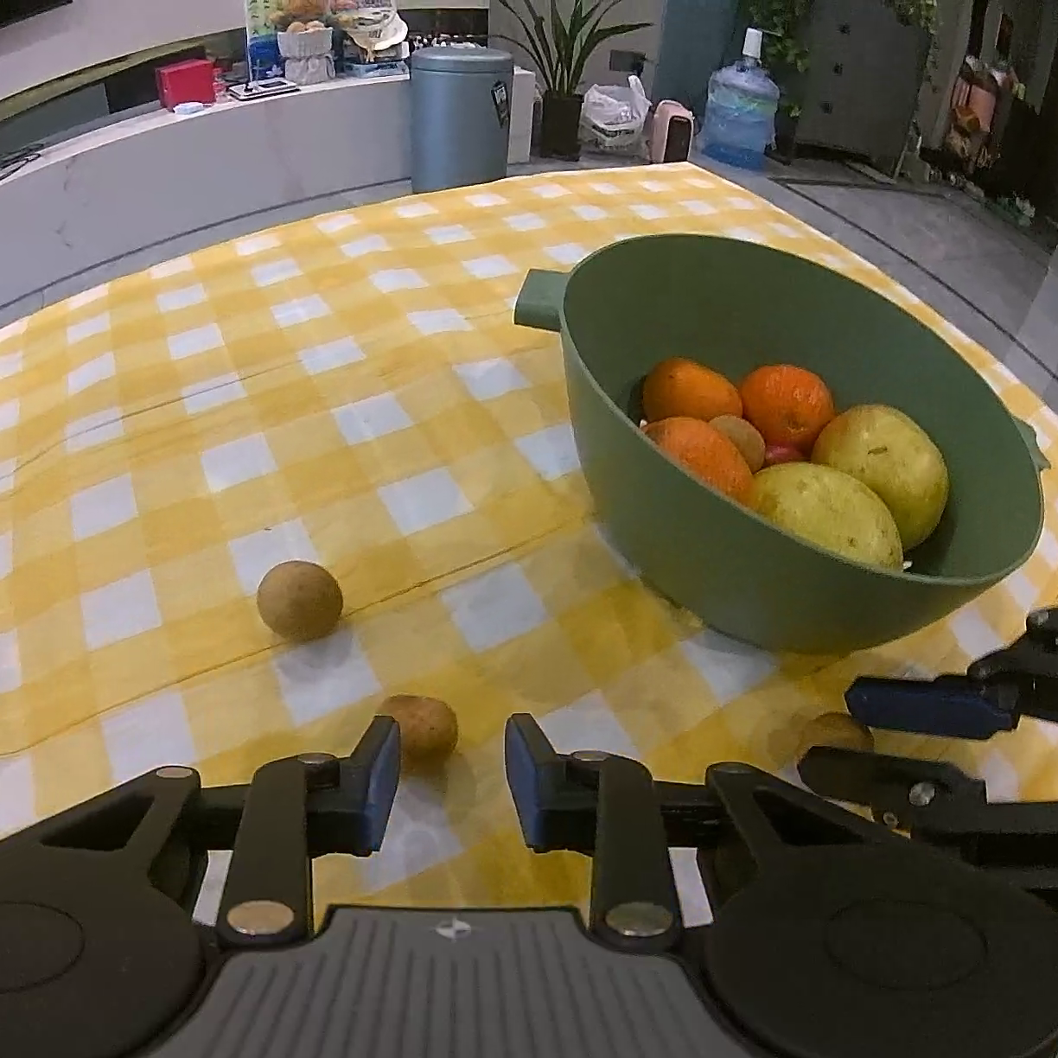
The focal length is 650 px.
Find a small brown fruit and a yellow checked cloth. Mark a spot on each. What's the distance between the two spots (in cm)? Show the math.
Small brown fruit: pixel (298, 595), depth ≈ 20.1 cm
Yellow checked cloth: pixel (9, 575), depth ≈ 22.5 cm
Gap across the image ≈ 13.6 cm
Depth gap = 22.5 − 20.1 = 2.4 cm
Total distance = √(gap across the image² + depth gap²) = √(13.6² + 2.4²) = 13.8 cm
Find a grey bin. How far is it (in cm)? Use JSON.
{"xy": [461, 87], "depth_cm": 117.5}
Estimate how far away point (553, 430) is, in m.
0.277
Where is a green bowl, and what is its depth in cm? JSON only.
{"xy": [730, 306], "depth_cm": 26.3}
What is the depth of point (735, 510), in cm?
14.7
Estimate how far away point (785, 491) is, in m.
0.187
